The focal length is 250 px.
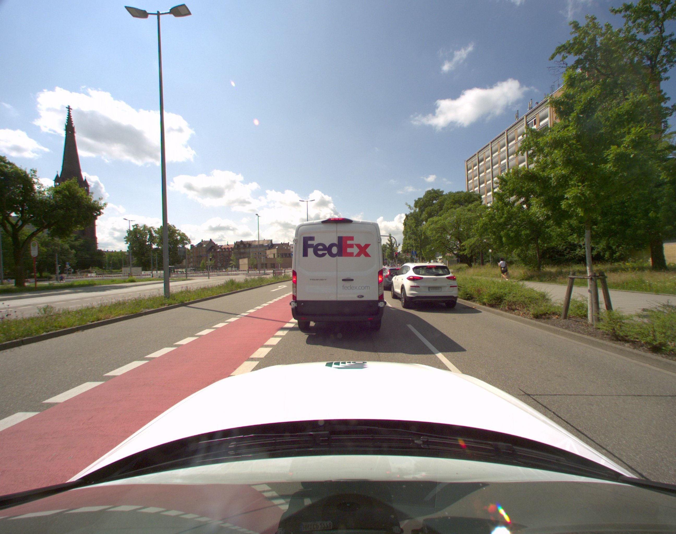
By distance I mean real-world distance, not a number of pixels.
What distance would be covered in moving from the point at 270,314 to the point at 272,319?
2.59 ft

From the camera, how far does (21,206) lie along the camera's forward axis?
21508mm

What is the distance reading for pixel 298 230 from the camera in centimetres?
548

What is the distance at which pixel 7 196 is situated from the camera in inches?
780

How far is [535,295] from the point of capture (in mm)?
7724

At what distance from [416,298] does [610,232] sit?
15.0 m

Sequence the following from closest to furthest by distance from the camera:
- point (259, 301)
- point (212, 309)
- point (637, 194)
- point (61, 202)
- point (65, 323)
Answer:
point (65, 323) < point (212, 309) < point (259, 301) < point (637, 194) < point (61, 202)

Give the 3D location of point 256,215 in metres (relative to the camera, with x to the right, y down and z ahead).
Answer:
(-17.90, -10.29, 52.47)

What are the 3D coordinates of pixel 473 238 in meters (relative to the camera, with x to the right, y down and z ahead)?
(14.09, -2.93, 27.33)

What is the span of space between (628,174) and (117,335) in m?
11.6

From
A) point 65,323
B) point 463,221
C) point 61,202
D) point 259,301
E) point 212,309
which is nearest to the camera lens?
point 65,323

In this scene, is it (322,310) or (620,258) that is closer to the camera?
(322,310)

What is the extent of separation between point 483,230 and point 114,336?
1934 cm

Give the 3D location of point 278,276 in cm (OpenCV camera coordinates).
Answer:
(-716, 120, 2835)

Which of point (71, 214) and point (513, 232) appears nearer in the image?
point (513, 232)

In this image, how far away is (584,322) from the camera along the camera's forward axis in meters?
5.80

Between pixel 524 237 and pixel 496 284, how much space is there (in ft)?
30.7

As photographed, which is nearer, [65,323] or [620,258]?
[65,323]

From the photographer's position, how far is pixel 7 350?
4.78 meters

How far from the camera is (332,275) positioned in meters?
5.31

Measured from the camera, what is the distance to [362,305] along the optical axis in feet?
17.2

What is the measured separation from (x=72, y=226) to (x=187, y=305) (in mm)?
23357

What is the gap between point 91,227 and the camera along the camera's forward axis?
2453cm
